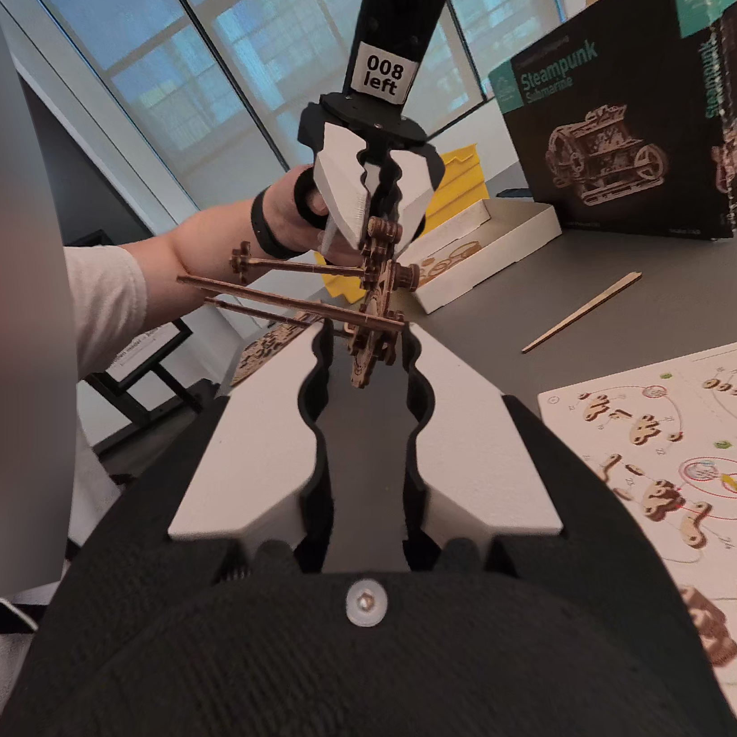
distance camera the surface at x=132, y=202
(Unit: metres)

About 2.429m.

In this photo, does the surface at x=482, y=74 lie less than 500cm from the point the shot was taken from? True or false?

True.

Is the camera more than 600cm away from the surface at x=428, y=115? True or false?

False.

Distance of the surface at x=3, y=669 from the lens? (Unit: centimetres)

About 23.2cm.

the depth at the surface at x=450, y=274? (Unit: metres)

About 0.384m.

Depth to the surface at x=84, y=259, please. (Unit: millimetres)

About 348mm.

